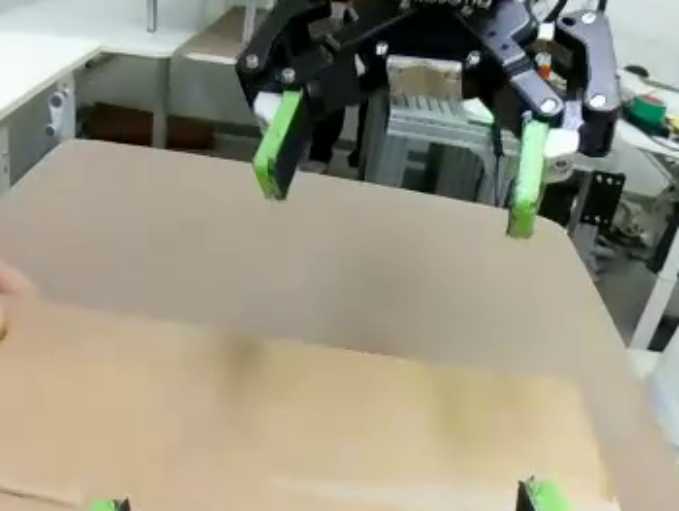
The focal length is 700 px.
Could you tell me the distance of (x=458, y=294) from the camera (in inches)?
24.09

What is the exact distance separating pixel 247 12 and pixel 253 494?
185.7cm

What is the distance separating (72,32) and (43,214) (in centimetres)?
127.8

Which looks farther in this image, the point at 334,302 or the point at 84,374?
the point at 334,302

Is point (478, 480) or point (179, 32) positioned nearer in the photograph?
point (478, 480)

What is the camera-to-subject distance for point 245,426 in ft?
0.906

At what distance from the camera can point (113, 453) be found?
0.819ft

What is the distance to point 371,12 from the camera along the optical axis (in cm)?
28.7

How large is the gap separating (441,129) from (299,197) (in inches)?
36.76

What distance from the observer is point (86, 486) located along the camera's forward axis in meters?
0.233

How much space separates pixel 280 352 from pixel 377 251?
33.8cm

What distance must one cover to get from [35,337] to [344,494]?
0.158 meters

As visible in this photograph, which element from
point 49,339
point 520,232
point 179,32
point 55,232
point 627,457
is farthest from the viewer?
point 179,32

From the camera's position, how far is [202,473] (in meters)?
0.251

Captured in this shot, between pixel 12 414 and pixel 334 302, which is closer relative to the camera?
pixel 12 414

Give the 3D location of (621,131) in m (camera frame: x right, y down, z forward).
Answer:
(0.705, -0.311, 1.646)

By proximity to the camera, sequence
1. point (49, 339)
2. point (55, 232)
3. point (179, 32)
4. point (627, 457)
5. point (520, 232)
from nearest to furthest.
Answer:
point (520, 232)
point (49, 339)
point (627, 457)
point (55, 232)
point (179, 32)

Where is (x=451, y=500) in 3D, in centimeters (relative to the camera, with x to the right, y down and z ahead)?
(4.4, 9.4, 25.9)

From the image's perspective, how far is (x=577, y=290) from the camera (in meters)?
0.659

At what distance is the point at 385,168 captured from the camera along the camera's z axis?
1626mm

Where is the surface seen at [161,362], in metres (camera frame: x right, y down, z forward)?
(-0.079, 0.047, 0.303)

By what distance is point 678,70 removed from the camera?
2837mm

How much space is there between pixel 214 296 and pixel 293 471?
0.297 m
